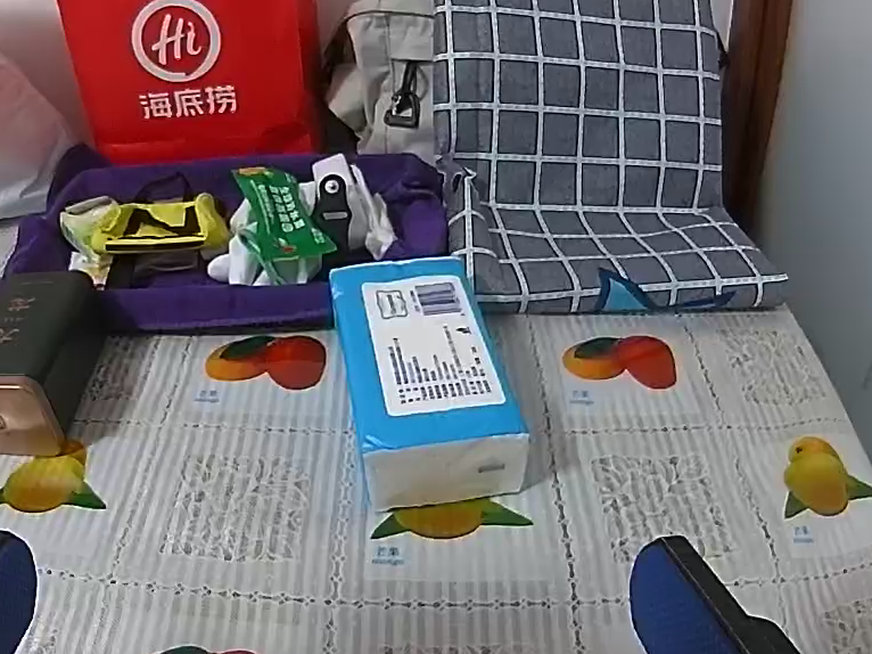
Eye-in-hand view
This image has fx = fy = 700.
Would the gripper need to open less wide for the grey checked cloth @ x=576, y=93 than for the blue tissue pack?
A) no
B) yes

A

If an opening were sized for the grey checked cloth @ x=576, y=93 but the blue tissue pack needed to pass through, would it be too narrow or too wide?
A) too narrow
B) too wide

B

